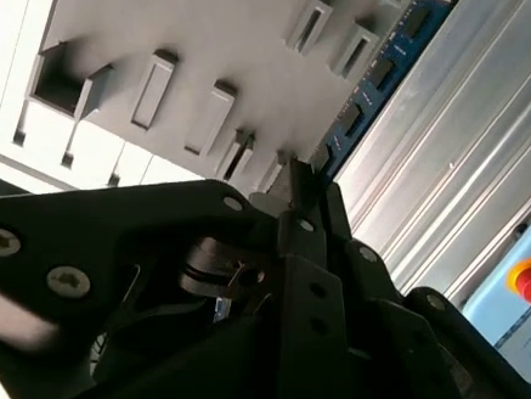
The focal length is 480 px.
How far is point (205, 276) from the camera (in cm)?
11.4
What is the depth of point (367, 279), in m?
0.120
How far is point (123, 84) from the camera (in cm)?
35.0
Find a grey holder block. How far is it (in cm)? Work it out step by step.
Pixel: (162, 63)
Edge pixels: (138, 125), (167, 52)
Size in pixels = sqrt((167 - 138)**2 + (125 - 52)**2) = 79 px
Actual size ~ 5.6 cm
Depth = focal length * actual size / size in pixels = 480 * 5.6 / 79 = 34.0 cm
